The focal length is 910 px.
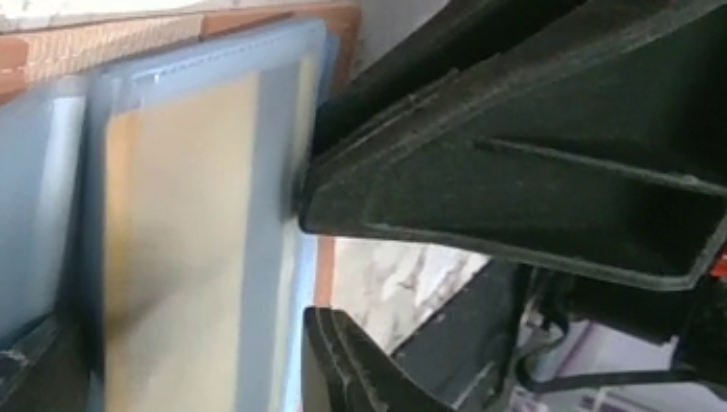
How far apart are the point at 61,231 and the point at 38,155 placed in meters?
0.014

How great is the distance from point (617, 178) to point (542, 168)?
1.7 cm

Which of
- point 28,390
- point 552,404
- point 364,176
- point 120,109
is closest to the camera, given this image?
point 28,390

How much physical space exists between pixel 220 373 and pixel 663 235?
0.303 feet

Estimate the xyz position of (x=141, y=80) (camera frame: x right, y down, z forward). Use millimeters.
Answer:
(-33, -19, 131)

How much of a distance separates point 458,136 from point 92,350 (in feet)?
0.250

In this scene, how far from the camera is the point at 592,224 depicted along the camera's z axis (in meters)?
0.191

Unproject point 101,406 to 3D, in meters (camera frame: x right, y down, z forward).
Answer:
(-0.044, 0.034, 0.147)

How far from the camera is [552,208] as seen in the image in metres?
0.186

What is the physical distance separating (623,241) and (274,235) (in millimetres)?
71

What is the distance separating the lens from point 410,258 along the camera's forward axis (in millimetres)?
298

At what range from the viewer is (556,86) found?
169mm

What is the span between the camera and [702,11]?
15.6 centimetres

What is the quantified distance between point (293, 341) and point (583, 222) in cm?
6.5

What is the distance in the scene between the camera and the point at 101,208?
0.132m

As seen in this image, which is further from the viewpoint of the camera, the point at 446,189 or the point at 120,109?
the point at 446,189

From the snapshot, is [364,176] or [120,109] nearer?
[120,109]

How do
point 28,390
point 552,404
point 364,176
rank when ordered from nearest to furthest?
point 28,390
point 364,176
point 552,404

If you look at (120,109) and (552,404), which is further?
(552,404)

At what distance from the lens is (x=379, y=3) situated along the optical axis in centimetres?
21.6

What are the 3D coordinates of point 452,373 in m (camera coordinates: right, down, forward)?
(0.036, 0.071, 0.394)

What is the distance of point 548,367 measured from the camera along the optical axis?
540 millimetres

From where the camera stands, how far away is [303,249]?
18.9 centimetres
